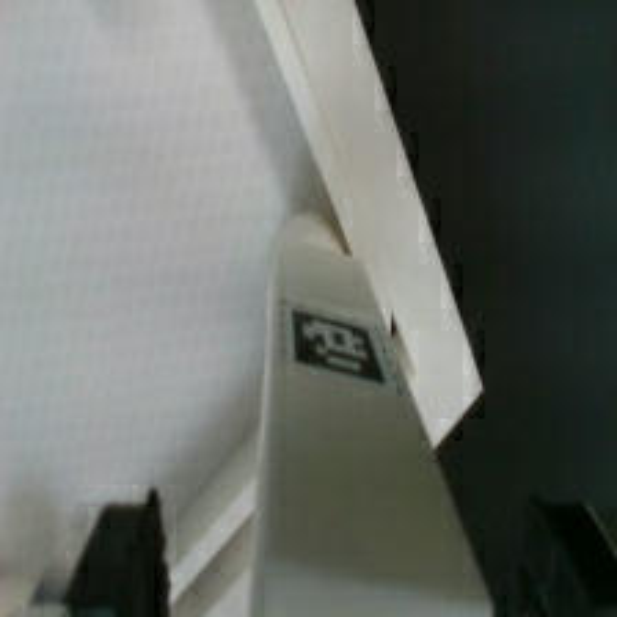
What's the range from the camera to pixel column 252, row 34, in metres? 0.163 m
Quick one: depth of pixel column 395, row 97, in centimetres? 17.5 cm
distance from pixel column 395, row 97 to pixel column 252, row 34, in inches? 2.3 in
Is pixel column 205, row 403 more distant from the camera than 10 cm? yes
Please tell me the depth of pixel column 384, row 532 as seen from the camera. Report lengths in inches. 2.4 in
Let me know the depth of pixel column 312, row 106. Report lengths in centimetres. 14.4 cm
